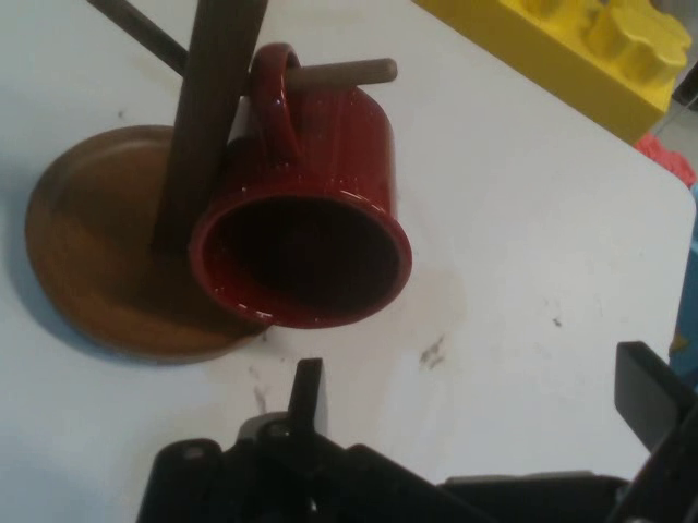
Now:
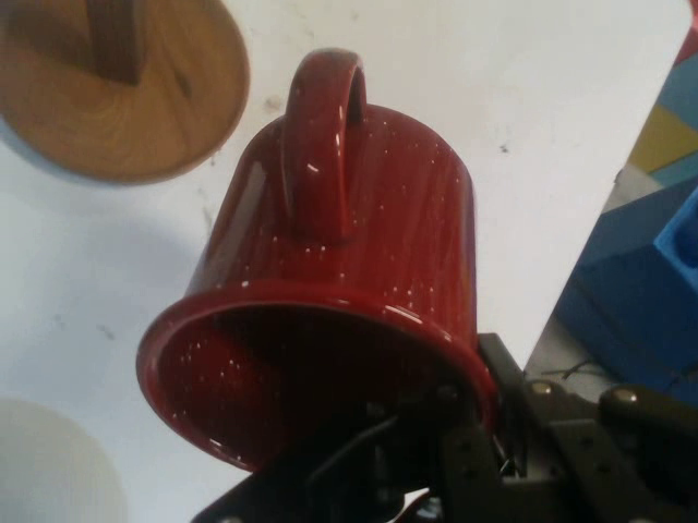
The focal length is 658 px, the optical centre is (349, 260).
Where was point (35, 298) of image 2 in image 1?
[54, 505]
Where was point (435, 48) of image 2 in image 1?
[472, 227]
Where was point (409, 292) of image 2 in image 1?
moved
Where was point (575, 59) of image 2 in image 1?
[601, 239]
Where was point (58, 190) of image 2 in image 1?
[90, 371]
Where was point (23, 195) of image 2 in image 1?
[49, 378]
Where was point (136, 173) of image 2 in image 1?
[183, 349]
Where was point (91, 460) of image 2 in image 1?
out of view
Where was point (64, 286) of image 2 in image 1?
[91, 488]
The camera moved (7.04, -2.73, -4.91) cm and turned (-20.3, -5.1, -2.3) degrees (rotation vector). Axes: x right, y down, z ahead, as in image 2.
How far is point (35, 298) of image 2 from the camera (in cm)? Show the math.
In image 1: (54, 505)
Lens distortion: small
Without the rotation = (54, 505) rotated by (20.3, 5.1, 2.3) degrees = (133, 248)
Disparity in x = 133 - 35 = 98 px
Pixels from centre = 133 - 349 = -216 px
Depth = (focal length × move right - pixels from centre × move ahead) / disparity = (658 × 7.04 - (-216) × (-4.91)) / 98 = (4632.32 - 1060.56) / 98 = 3571.76 / 98 = 36.4 cm
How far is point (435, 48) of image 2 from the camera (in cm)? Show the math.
In image 1: (472, 227)
Lens distortion: small
Without the rotation = (472, 227) rotated by (20.3, 5.1, 2.3) degrees = (554, -18)
Disparity in x = 554 - 435 = 119 px
Pixels from centre = 554 - 349 = 205 px
Depth = (focal length × move right - pixels from centre × move ahead) / disparity = (658 × 7.04 - 205 × (-4.91)) / 119 = (4632.32 - (-1006.55)) / 119 = 5638.87 / 119 = 47.4 cm
